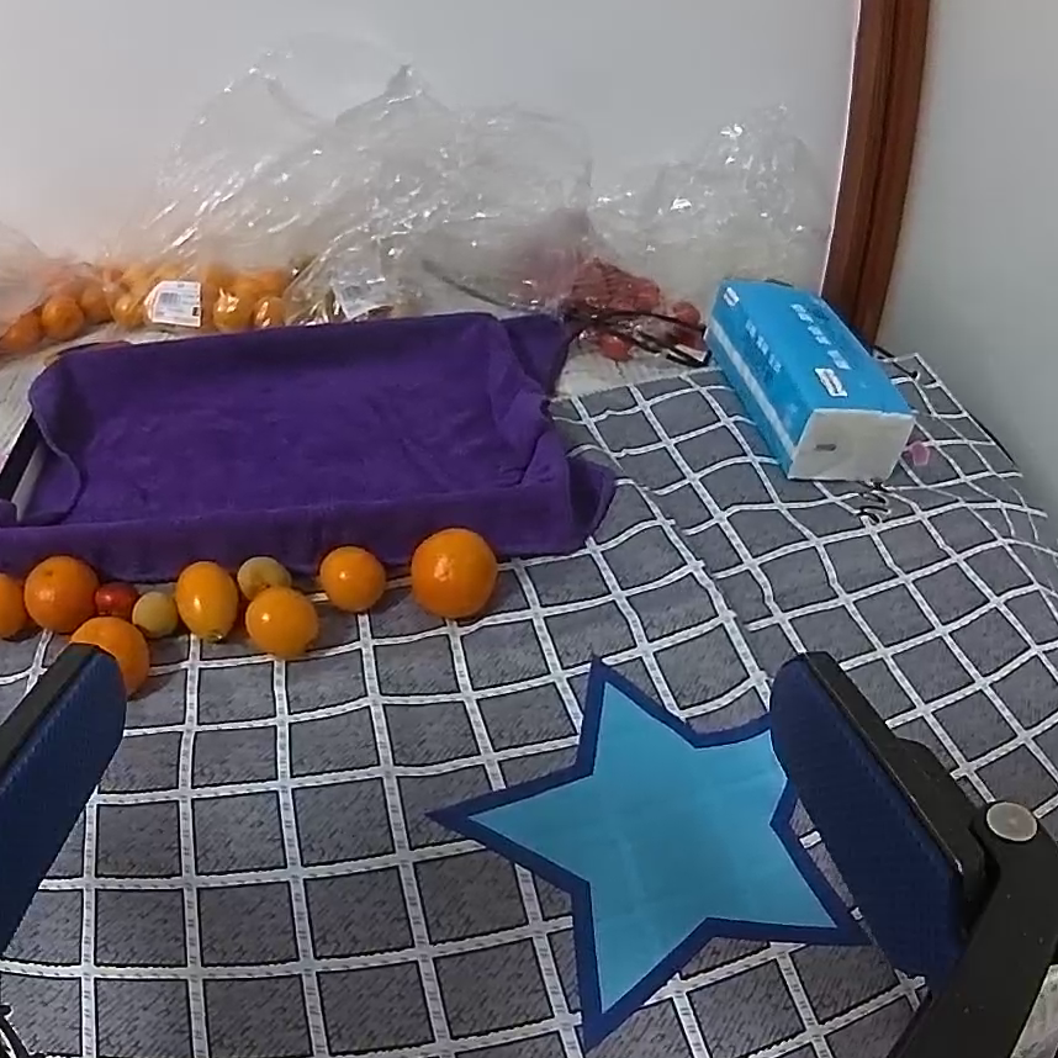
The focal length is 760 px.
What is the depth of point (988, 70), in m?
0.457
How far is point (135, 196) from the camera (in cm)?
64.6
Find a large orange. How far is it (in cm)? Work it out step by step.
Position in the image: (450, 572)
Endpoints: (453, 528), (453, 619)
Span in the image = 619 - 528 = 91 px
Physical span ≈ 4.3 cm
Depth = focal length * physical span / span in the image = 760 * 4.3 / 91 = 35.9 cm
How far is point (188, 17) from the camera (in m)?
0.560
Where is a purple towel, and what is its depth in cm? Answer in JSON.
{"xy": [300, 444], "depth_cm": 47.7}
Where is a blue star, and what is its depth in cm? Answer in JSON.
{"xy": [670, 845], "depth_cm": 25.7}
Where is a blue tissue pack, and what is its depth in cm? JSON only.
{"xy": [820, 400], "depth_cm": 40.5}
